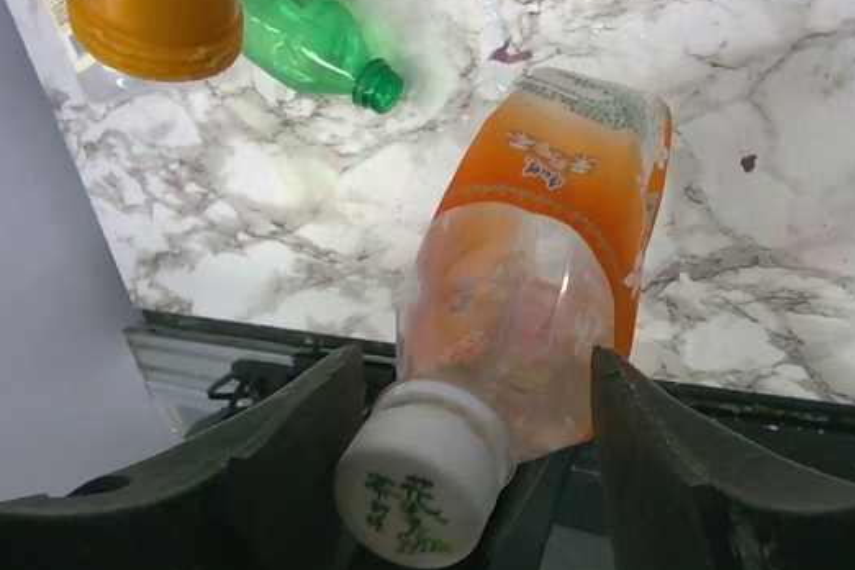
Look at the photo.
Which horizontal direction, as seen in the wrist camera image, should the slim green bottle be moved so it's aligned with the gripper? right
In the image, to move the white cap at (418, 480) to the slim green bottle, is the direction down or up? up
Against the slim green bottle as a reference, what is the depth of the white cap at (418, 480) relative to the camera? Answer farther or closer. closer
